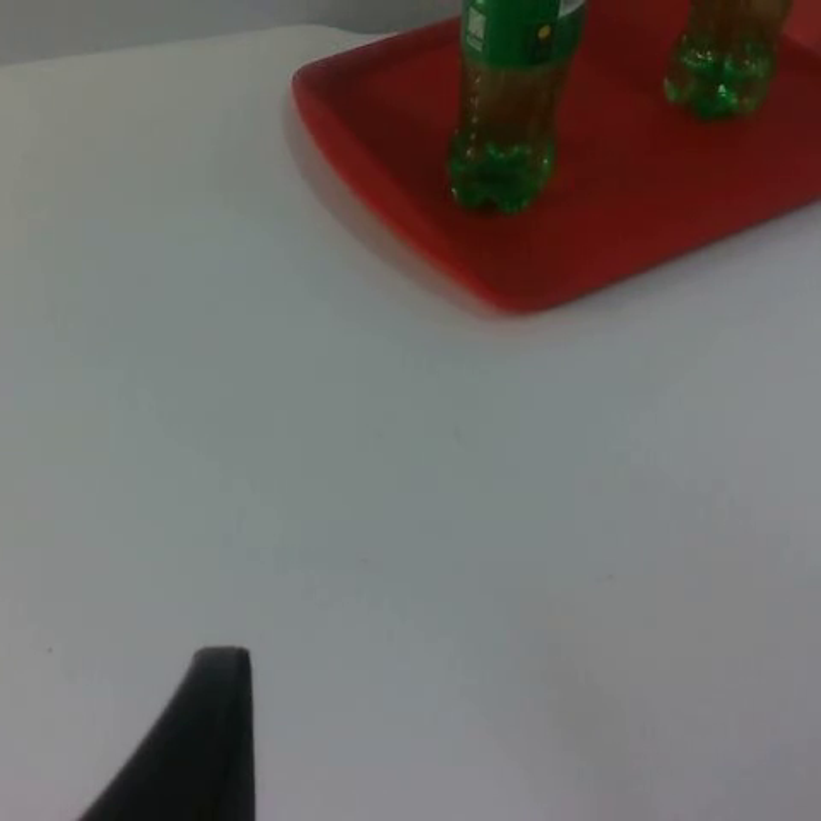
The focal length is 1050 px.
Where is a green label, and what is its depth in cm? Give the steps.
Pixel: (507, 33)
Edges: (462, 34), (580, 34)
Apparent size = 580 - 462 = 118 px
Real size ≈ 5.8 cm
Depth = focal length * real size / apparent size = 1050 * 5.8 / 118 = 51.6 cm
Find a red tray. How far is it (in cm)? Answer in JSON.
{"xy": [652, 183], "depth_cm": 62.3}
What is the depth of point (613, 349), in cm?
54.4
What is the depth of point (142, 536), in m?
0.479
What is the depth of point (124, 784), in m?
0.086
